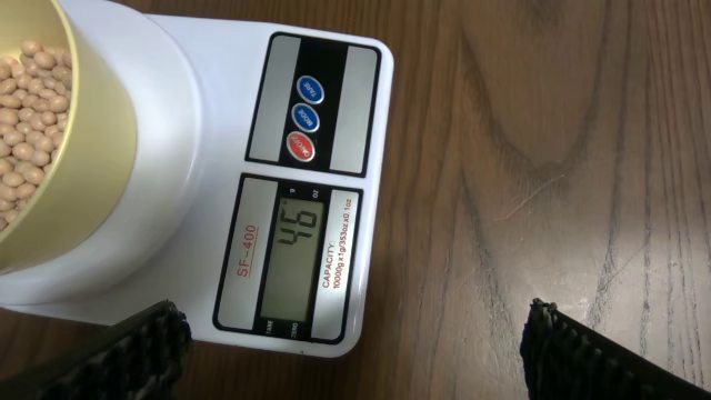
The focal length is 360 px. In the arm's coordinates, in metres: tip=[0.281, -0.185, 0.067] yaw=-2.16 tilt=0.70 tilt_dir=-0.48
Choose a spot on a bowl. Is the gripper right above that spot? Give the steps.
Bowl: pixel (70, 206)
Spot straight below the gripper: (370, 311)
Gap right in the picture ≈ -0.092 m
Gap up in the picture ≈ 0.035 m
Picture right, in the arm's axes = (cos(yaw), sin(yaw)) = (cos(-2.16), sin(-2.16)) = (-0.556, -0.831)
Picture up, in the arm's axes = (-sin(yaw), cos(yaw)) = (0.831, -0.556)
Move = gap right × picture right + gap up × picture up = -0.092 × (-0.556, -0.831) + 0.035 × (0.831, -0.556) = (0.080, 0.057) m
Goal = tip + move = (0.281, -0.185) + (0.080, 0.057) = (0.361, -0.128) m
Distance to move = √(0.080² + 0.057²) = 0.098 m
Lined up (within 0.02 m)? 0.098 ≥ 0.02, so no
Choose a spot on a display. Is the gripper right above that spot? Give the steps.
Display: pixel (297, 228)
Spot straight below the gripper: (370, 311)
Gap right in the picture ≈ -0.031 m
Gap up in the picture ≈ 0.036 m
Picture right, in the arm's axes = (cos(yaw), sin(yaw)) = (cos(-2.16), sin(-2.16)) = (-0.556, -0.831)
Picture up, in the arm's axes = (-sin(yaw), cos(yaw)) = (0.831, -0.556)
Move = gap right × picture right + gap up × picture up = -0.031 × (-0.556, -0.831) + 0.036 × (0.831, -0.556) = (0.047, 0.006) m
Goal = tip + move = (0.281, -0.185) + (0.047, 0.006) = (0.328, -0.179) m
Distance to move = √(0.047² + 0.006²) = 0.047 m
Lined up (within 0.02 m)? 0.047 ≥ 0.02, so no
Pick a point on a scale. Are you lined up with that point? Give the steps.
Scale: pixel (233, 237)
Spot straight below the gripper: (370, 311)
Gap right in the picture ≈ -0.059 m
Gap up in the picture ≈ 0.032 m
Picture right, in the arm's axes = (cos(yaw), sin(yaw)) = (cos(-2.16), sin(-2.16)) = (-0.556, -0.831)
Picture up, in the arm's axes = (-sin(yaw), cos(yaw)) = (0.831, -0.556)
Move = gap right × picture right + gap up × picture up = -0.059 × (-0.556, -0.831) + 0.032 × (0.831, -0.556) = (0.059, 0.031) m
Goal = tip + move = (0.281, -0.185) + (0.059, 0.031) = (0.340, -0.154) m
Distance to move = √(0.059² + 0.031²) = 0.067 m
Lined up (within 0.02 m)? 0.067 ≥ 0.02, so no
